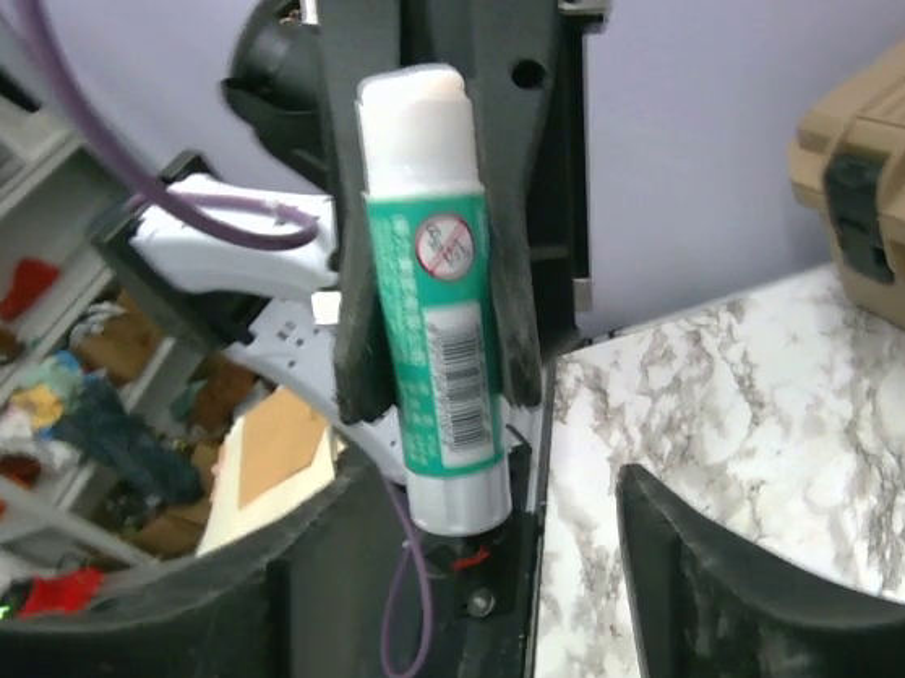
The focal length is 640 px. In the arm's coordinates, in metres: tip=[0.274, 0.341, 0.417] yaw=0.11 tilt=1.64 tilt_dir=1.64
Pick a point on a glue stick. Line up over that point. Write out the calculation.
Glue stick: at (427, 203)
Spot straight below the gripper: (499, 477)
Error right in the image ≈ 0.025 m, ignoring height (the point only appears left of the landing spot because of the viewpoint)
Error up in the image ≈ -0.004 m
Image right, in the arm's axes = (cos(yaw), sin(yaw)) = (cos(0.11), sin(0.11)) = (0.994, 0.110)
Image up, in the arm's axes = (-sin(yaw), cos(yaw)) = (-0.110, 0.994)
Move = error right × image right + error up × image up = 0.025 × (0.994, 0.110) + (-0.004) × (-0.110, 0.994) = (0.025, -0.001) m
Goal = tip + move = (0.274, 0.341) + (0.025, -0.001) = (0.299, 0.340) m
Distance to move = √(0.025² + (-0.001)²) = 0.025 m
Lined up before the move (within 0.02 m)? 0.025 ≥ 0.02, so no
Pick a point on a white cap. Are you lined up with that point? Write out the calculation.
White cap: at (416, 122)
Spot straight below the gripper: (499, 477)
Error right in the image ≈ 0.028 m, ignoring height (the point only appears left of the landing spot because of the viewpoint)
Error up in the image ≈ 0.003 m
Image right, in the arm's axes = (cos(yaw), sin(yaw)) = (cos(0.11), sin(0.11)) = (0.994, 0.110)
Image up, in the arm's axes = (-sin(yaw), cos(yaw)) = (-0.110, 0.994)
Move = error right × image right + error up × image up = 0.028 × (0.994, 0.110) + 0.003 × (-0.110, 0.994) = (0.028, 0.006) m
Goal = tip + move = (0.274, 0.341) + (0.028, 0.006) = (0.302, 0.347) m
Distance to move = √(0.028² + 0.006²) = 0.029 m
Lined up (within 0.02 m)? 0.029 ≥ 0.02, so no
